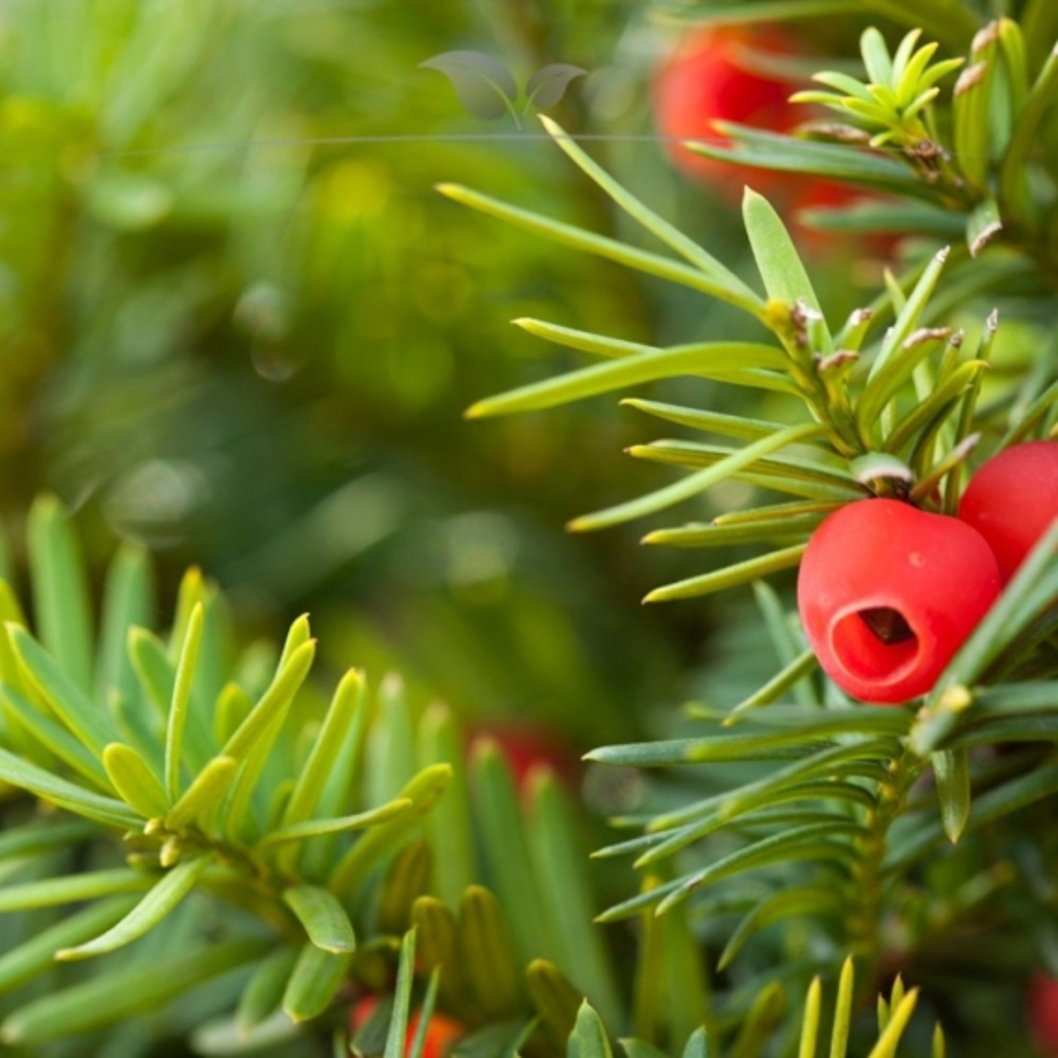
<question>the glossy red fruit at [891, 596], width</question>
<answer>0.011 m</answer>
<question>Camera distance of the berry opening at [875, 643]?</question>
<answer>0.114 m</answer>
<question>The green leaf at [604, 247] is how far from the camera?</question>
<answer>0.106 m</answer>
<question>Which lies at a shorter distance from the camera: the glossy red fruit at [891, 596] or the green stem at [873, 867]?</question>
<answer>the glossy red fruit</answer>
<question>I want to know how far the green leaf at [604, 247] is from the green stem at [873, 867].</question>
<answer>0.048 m</answer>
